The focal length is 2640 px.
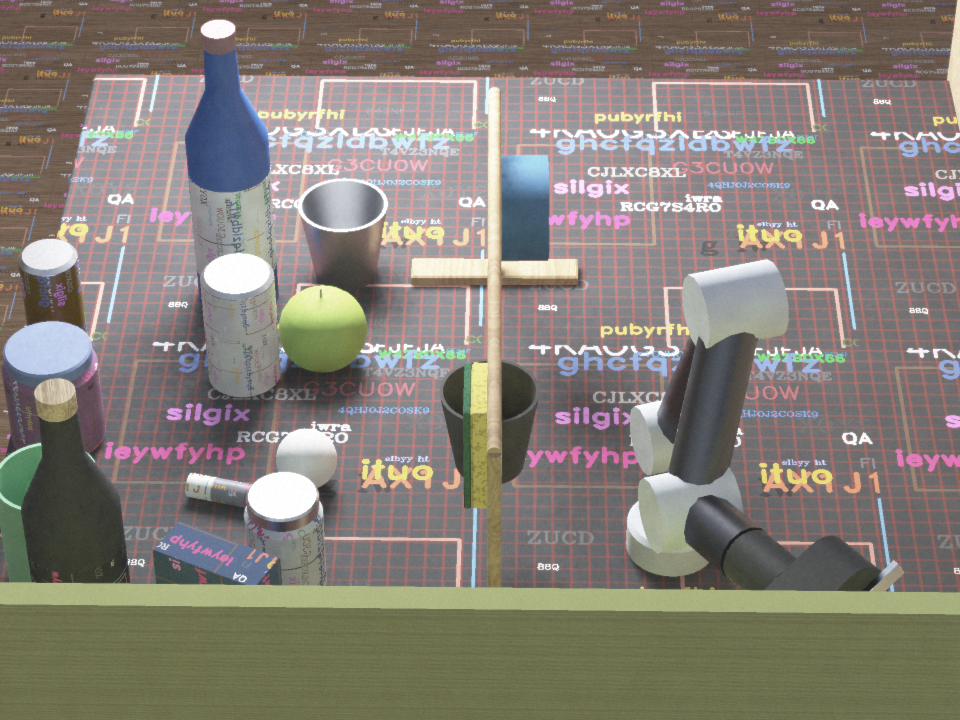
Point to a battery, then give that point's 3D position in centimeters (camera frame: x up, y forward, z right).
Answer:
(217,489), at (-11.2, 229.0, -22.8)

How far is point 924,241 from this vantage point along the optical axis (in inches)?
101.98

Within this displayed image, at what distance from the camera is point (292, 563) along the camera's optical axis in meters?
2.162

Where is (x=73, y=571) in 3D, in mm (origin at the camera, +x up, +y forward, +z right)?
(-162, 2022, -311)

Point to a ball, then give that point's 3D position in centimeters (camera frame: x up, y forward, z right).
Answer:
(307, 455), at (-8.2, 228.1, -14.9)

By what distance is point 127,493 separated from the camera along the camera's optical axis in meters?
2.314

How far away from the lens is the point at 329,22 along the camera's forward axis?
429.0cm

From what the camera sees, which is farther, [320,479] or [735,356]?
[320,479]

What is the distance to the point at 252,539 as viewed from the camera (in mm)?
2159

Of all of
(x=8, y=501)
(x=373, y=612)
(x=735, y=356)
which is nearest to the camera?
(x=373, y=612)

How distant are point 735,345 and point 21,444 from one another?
71.4 centimetres

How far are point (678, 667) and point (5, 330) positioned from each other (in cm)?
211.8

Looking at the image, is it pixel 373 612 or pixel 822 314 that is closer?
pixel 373 612

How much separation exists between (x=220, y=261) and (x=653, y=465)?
18.43 inches

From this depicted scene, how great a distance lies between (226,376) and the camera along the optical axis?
7.852ft

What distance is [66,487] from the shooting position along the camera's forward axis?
198.8 centimetres

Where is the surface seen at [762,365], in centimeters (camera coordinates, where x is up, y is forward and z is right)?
(-0.5, 244.5, 26.2)

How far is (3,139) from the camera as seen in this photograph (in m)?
4.039

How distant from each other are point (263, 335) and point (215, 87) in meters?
0.226
